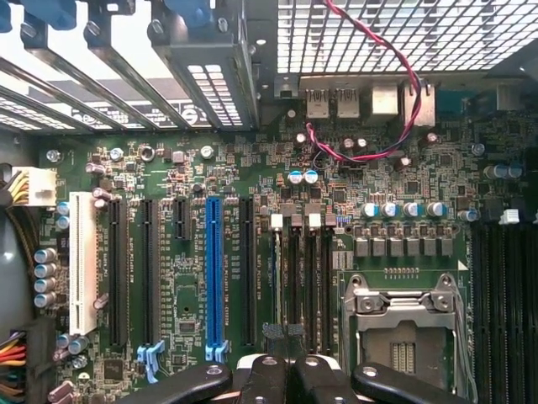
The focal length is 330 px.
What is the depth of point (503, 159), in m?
0.21
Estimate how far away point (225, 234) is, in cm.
21.2
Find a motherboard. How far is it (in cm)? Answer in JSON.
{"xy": [238, 244], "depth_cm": 21.2}
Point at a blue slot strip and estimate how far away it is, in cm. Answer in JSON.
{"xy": [215, 344], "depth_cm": 20.1}
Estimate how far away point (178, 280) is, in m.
0.21
